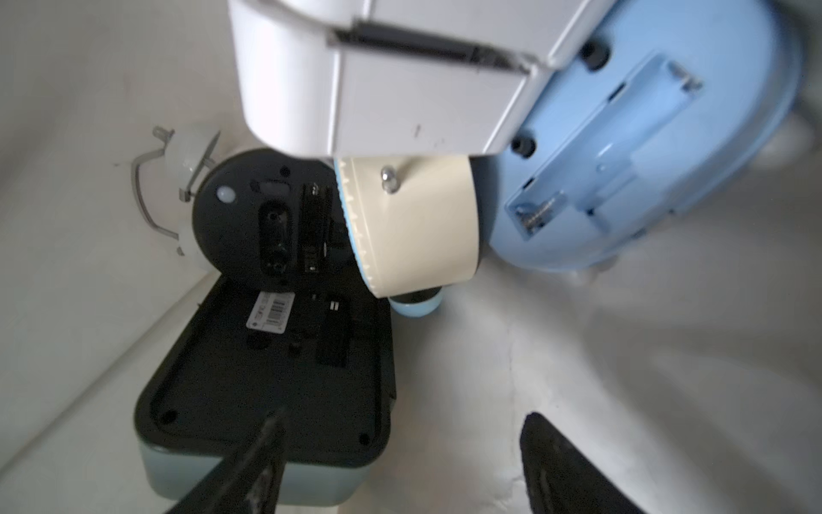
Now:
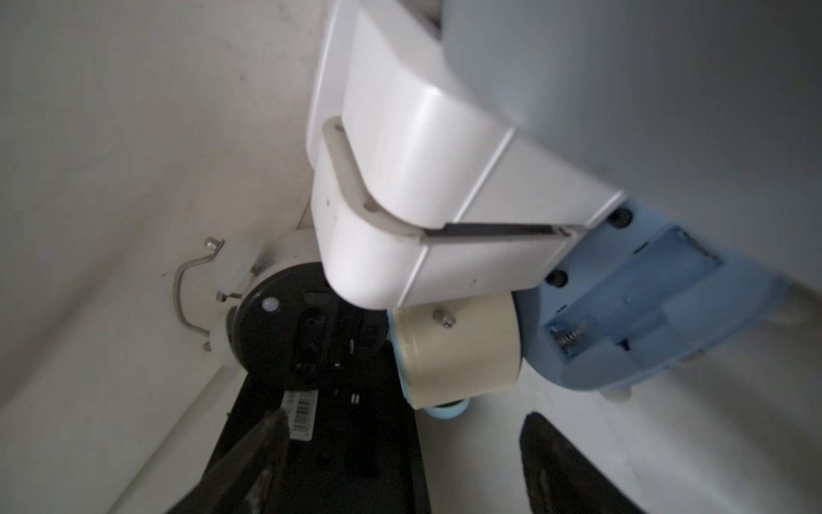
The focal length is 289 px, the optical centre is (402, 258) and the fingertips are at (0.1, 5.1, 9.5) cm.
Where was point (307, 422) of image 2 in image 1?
[280, 318]
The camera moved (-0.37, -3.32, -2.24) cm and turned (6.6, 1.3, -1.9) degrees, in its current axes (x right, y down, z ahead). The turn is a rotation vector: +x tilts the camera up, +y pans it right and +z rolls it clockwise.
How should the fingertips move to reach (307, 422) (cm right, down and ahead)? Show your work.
Same point in image 1: (280, 318)
Lens distortion: small, but non-square pixels can throw off triangulation
Depth ≈ 14.1 cm
Right of the camera ≈ -4.6 cm
Down from the camera ≈ 7.5 cm
From the fingertips = (right, down, depth) − fingertips = (-4.6, 7.5, 14.1) − (0.1, 5.1, 9.5) = (-4.7, 2.4, 4.6) cm
If I closed now, would that point be between the fingertips? no
